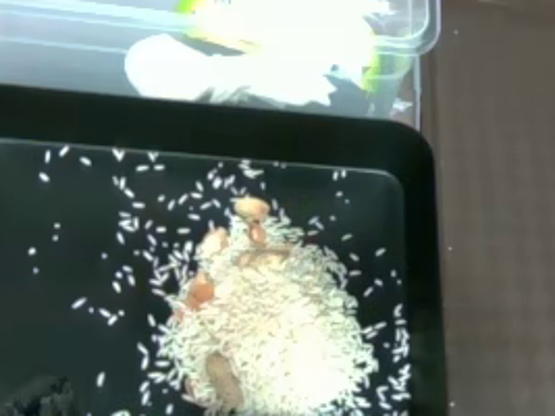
Looking at the spot at (549, 21) and the spot at (300, 377), the one further back is the spot at (549, 21).
Taking depth into account, the spot at (300, 377) and the spot at (447, 125) are 19.0 cm apart.
The spot at (549, 21) and the spot at (329, 246) sit about 25.6 cm from each other.
The spot at (53, 246) has a depth from the camera of 38.5 cm.
Out of the spot at (219, 34) and the spot at (447, 125), the one further from the camera is the spot at (447, 125).
The range from the camera to the spot at (250, 229) is 39.0 cm.
In camera coordinates, the spot at (329, 246) has a depth of 38.9 cm.
